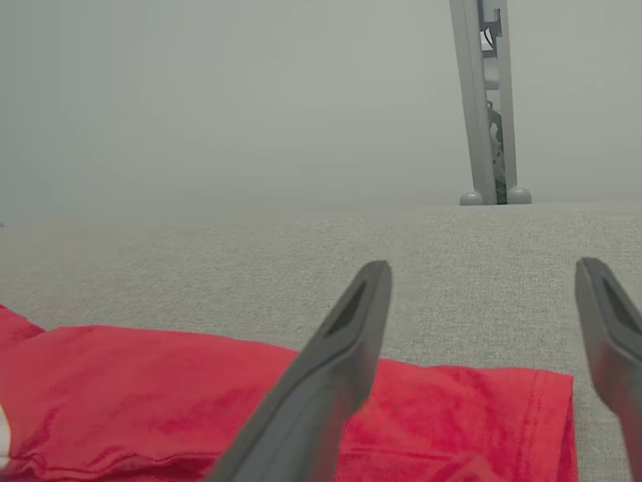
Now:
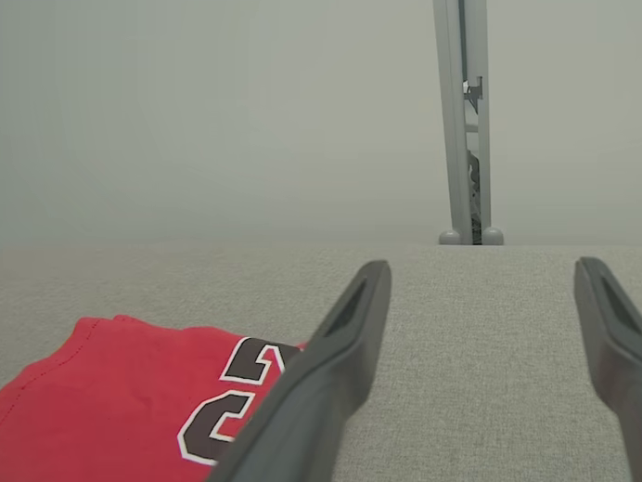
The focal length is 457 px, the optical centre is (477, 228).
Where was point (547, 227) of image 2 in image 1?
[579, 184]
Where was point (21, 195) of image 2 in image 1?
[23, 172]
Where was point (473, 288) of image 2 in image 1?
[492, 255]
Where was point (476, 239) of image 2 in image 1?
[500, 199]
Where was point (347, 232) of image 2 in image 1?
[358, 198]
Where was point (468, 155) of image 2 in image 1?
[490, 111]
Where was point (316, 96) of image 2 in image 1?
[314, 44]
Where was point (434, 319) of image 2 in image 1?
[443, 294]
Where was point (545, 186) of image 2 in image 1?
[576, 137]
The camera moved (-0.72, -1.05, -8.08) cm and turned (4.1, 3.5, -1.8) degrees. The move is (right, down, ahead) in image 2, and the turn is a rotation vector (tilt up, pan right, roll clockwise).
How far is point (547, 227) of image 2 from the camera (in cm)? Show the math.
In image 1: (579, 184)
Lens distortion: small
Corrected for the turn = (579, 184) rotated by (-4.1, -3.5, 1.8) degrees = (550, 220)
Disparity in y = 220 − 227 = -7 px, too small to triangulate
Depth ≈ 82.7 cm
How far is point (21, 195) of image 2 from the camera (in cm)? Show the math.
In image 1: (23, 172)
Lens distortion: too large to triangulate
Depth ≈ 85.4 cm
